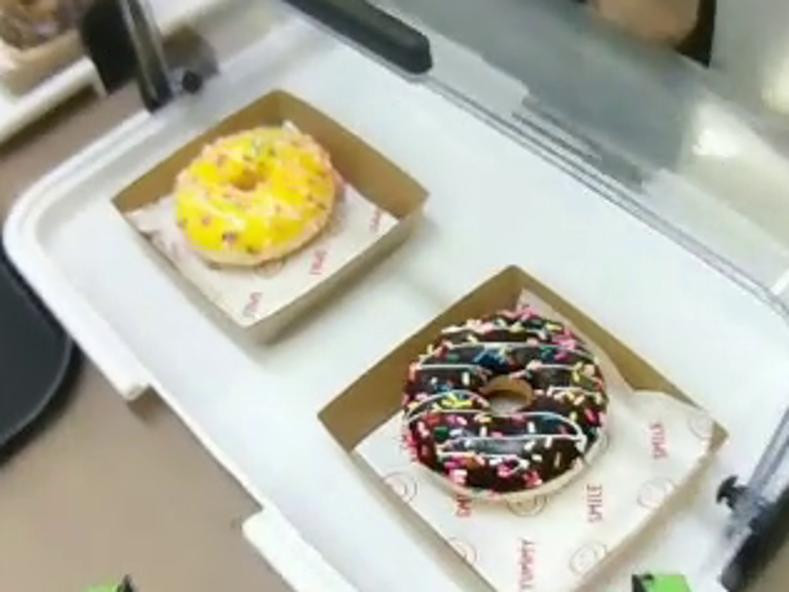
Does the right half of the photo contain more or less of the yellow donut than the left half?
less

From the middle of the image, which direction, right or left, should a sideways sweep go so that it meets the yellow donut on its way to the border?
left

